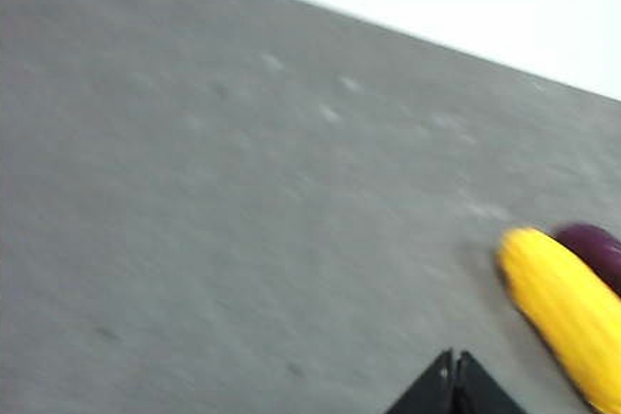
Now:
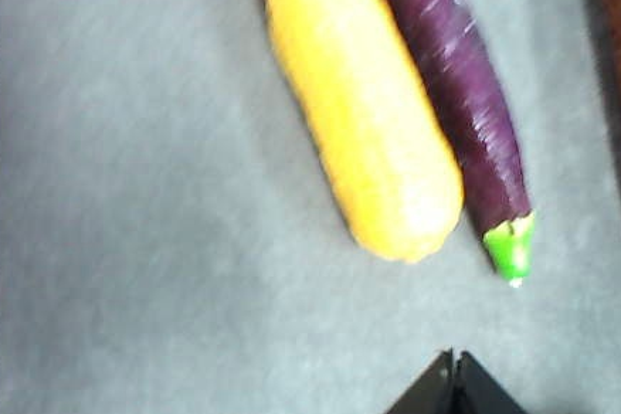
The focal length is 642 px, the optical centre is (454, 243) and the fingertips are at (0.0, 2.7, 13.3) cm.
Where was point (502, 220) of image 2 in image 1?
out of view
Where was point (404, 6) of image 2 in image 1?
[600, 264]
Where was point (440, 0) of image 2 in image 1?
out of view
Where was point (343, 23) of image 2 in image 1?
[562, 269]
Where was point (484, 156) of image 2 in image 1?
out of view
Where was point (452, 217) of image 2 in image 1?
out of view
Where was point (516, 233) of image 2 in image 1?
out of view
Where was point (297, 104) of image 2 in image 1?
[535, 329]
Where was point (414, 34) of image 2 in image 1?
[612, 279]
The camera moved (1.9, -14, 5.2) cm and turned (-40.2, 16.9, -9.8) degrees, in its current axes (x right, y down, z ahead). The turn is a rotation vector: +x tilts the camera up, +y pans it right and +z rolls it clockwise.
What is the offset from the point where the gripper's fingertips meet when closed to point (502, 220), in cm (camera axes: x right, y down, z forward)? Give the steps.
Match in image 1: out of view, so can't triangulate
Estimated depth ≈ 28.4 cm
Right of the camera = (x − centre x) × depth / focal length = (502 − 454) × 28.4 / 642 = 2.1 cm
Down from the camera = (y − centre y) × depth / focal length = (220 − 243) × 28.4 / 642 = -1.0 cm
From the fingertips = (right, down, depth) − fingertips = (2.1, -1.0, 28.4) − (0.0, 2.7, 13.3) = (2.1, -3.7, 15.1) cm
Between the fingers? no
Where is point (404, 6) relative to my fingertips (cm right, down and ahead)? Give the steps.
Match in image 1: (600, 264)
Lens distortion: small
Corrected for the turn = (600, 264) rotated by (40.2, -16.9, 9.8) degrees = (452, -243)
Parallax in y = -243 − 6 = -249 px
Pixels from centre = -243 − 243 = -486 px
Depth = (focal length × move down − pixels from centre × move ahead) / parallax = (642 × (-14) − (-486) × 5.2) / (-249) = (-8988 − (-2527.2)) / (-249) = -6460.8 / (-249) = 25.9 cm
Right of the camera = (x − centre x) × depth / focal length = (404 − 454) × 25.9 / 642 = -2.0 cm
Down from the camera = (y − centre y) × depth / focal length = (6 − 243) × 25.9 / 642 = -9.6 cm
From the fingertips = (right, down, depth) − fingertips = (-2.0, -9.6, 25.9) − (0.0, 2.7, 13.3) = (-2.0, -12.3, 12.6) cm
Between the fingers? no
